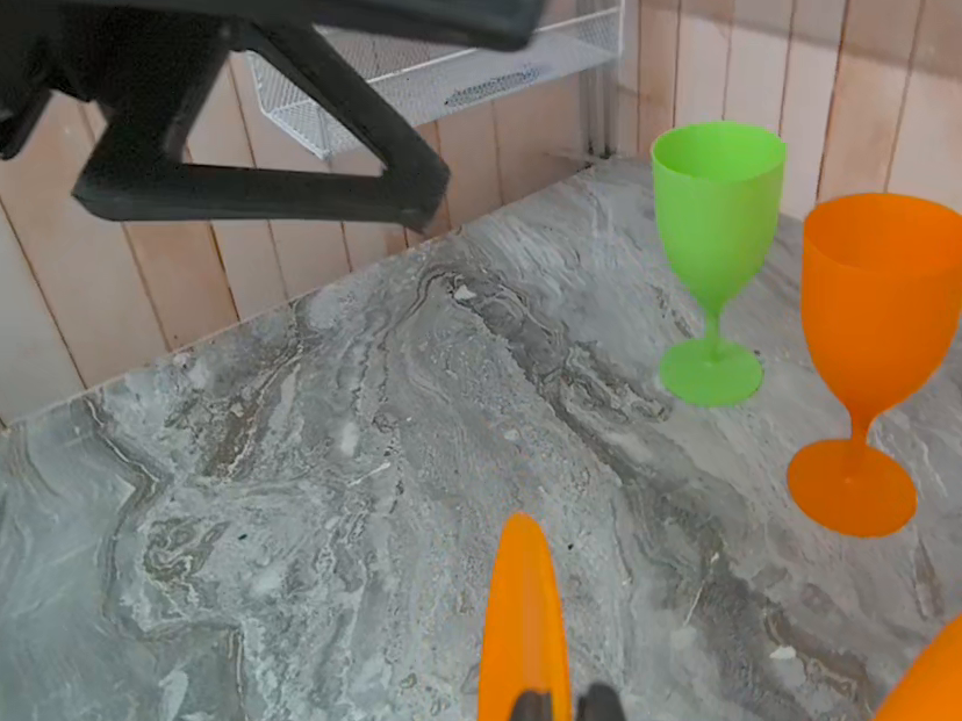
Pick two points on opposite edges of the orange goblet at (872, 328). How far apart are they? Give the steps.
Actual span ≈ 18.6 cm
Opposite edges: (832, 530), (899, 195)
Span in pixels = √((899 − 832)² + (530 − 195)²) = 342 px
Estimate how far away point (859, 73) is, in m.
0.692
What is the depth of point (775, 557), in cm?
44.0
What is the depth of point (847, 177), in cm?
73.1
